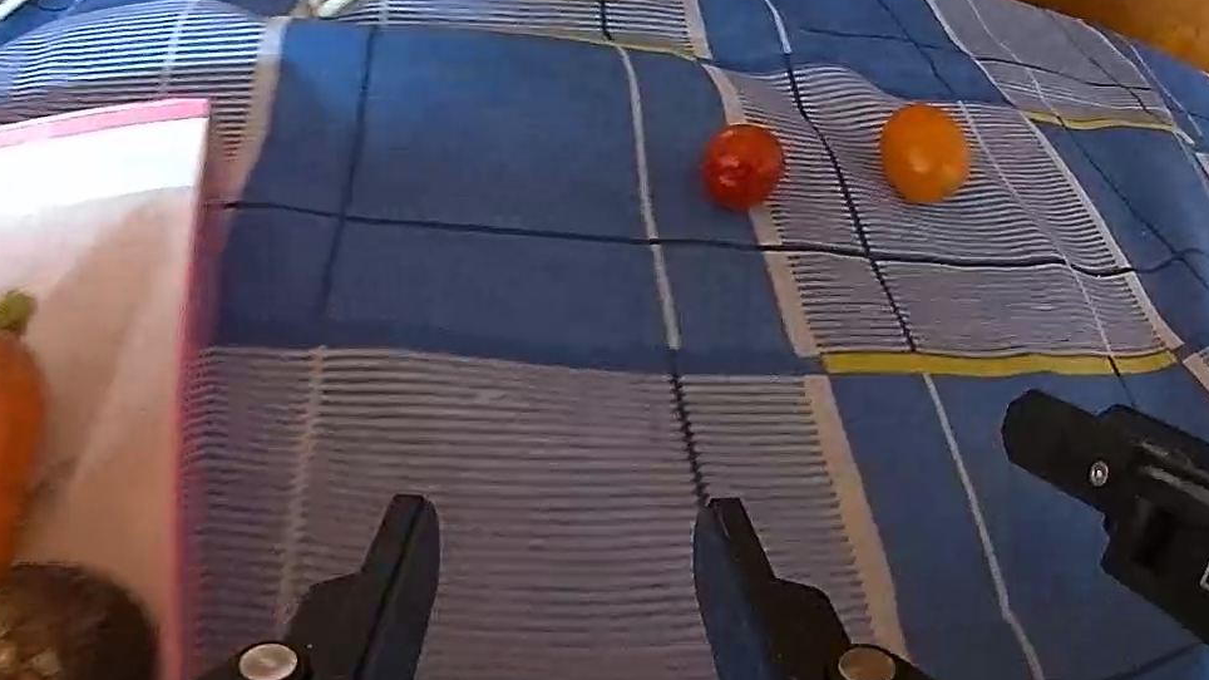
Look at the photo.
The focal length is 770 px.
Along the camera's viewing axis, the orange located at (921, 138) is 25.2 centimetres out.
Edge to edge, the red tomato located at (740, 161) spans 2.6 centimetres.
The 3D distance between the orange located at (921, 138) and the red tomato located at (740, 161) comes to 7.7 centimetres.
